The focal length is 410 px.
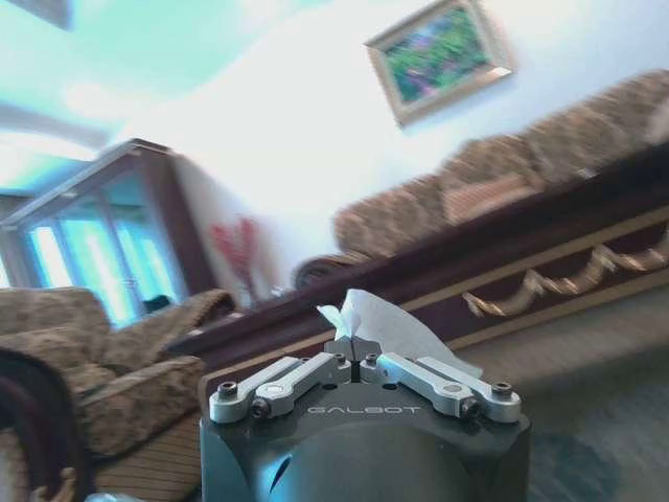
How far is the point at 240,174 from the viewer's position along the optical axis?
333.6 cm

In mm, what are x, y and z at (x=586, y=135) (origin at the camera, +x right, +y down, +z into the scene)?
(1427, -661, 2243)

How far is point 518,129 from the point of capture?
8.733ft

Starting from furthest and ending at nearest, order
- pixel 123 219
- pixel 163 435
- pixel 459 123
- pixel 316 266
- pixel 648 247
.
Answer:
pixel 123 219
pixel 459 123
pixel 316 266
pixel 163 435
pixel 648 247

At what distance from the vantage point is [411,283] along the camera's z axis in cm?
75.4

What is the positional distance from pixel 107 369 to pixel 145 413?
59.9cm

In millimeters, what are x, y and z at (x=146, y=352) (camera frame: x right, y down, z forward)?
(-776, 419, 1731)

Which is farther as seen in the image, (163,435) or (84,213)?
(84,213)

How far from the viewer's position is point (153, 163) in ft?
10.678

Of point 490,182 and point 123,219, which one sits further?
point 123,219

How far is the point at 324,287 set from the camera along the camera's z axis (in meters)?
0.773

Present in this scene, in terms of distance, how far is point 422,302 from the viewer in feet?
2.463

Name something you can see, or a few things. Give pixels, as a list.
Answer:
- sheet [392,325]

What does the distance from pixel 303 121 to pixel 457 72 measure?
1156 millimetres

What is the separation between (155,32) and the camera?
280.0cm

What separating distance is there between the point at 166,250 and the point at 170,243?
2.47 inches

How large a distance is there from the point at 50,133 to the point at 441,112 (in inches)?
123.71

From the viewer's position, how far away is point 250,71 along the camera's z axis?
327.6 cm
